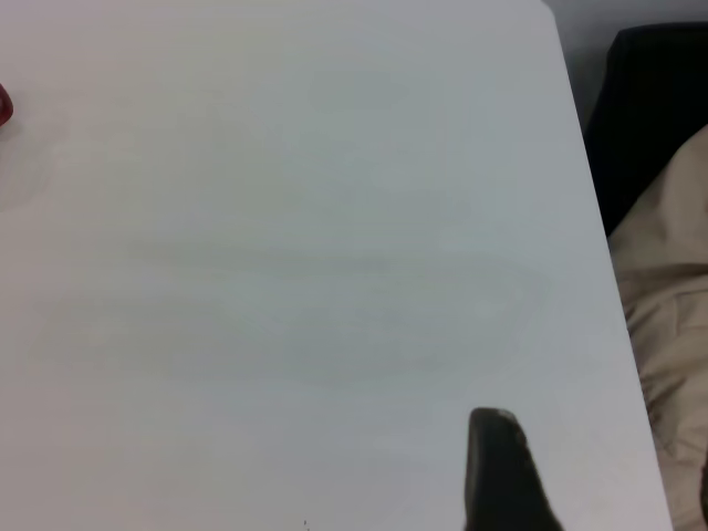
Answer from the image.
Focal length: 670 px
which nearer point column 79, row 331 vs point column 50, row 125 = point column 79, row 331
point column 210, row 395 camera range = 475 millimetres
point column 444, row 506 depth value = 452 millimetres
point column 644, row 378 distance to camera = 632 millimetres
distance from camera to point column 163, row 443 = 456 millimetres
distance point column 210, row 395 to point column 644, row 378 = 404 millimetres
point column 508, row 266 distance from viewpoint = 551 millimetres
